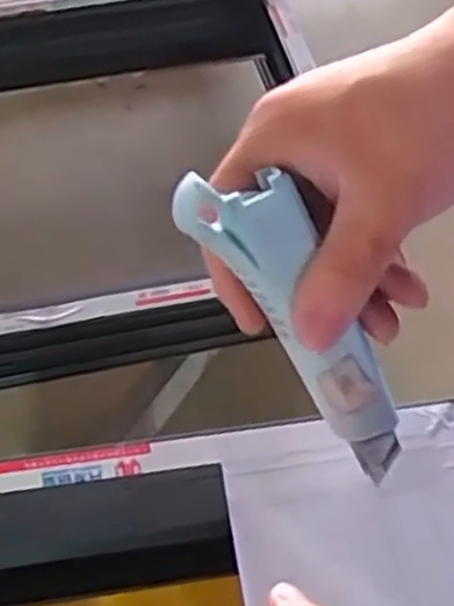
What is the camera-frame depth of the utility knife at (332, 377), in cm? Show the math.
Opposite edges: (187, 174), (399, 452)
Physical span parallel to the image plane ≈ 13.3 cm
Span in the image = √((399 − 187)² + (452 − 174)²) = 350 px
Focal length ≈ 860 px
Distance from the camera = focal length × physical span ÷ span in the image = 860 × 13.3 ÷ 350 = 32.7 cm
